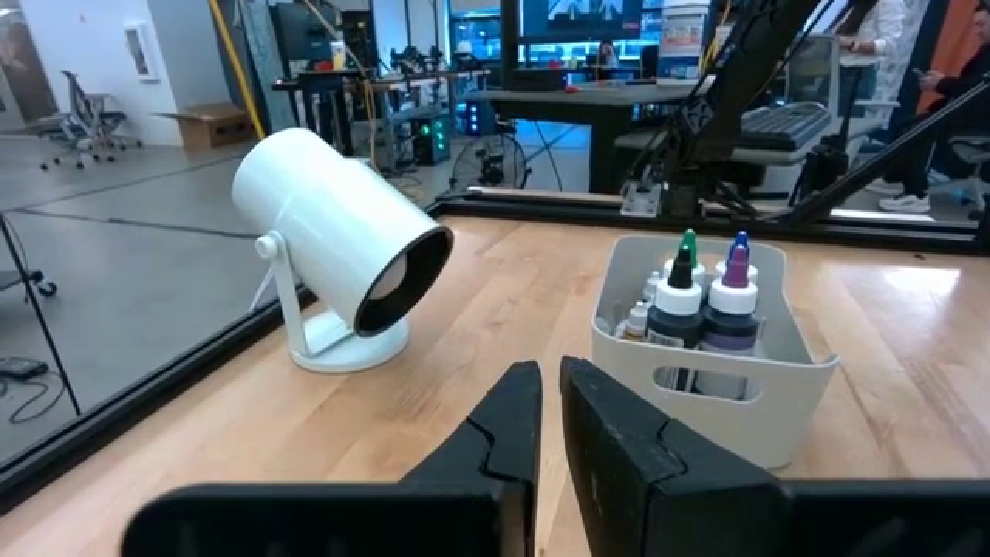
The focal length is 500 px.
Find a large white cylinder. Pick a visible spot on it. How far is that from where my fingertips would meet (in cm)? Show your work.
Where the fingertips would meet: at (545, 372), depth ≈ 11.0 cm
Large white cylinder: at (362, 237), depth ≈ 36.0 cm
Ahead = object depth − fingertip depth = 36.0 − 11.0 = 25.0 cm
Right of the fingertips ≈ -10.8 cm
Down from the fingertips ≈ -5.3 cm
Total distance = √(ahead² + right² + down²) = √(25.0² + (-10.8)² + (-5.3)²) = 27.7 cm
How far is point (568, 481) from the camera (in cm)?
30.6
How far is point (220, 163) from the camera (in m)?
5.09
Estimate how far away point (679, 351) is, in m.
0.29
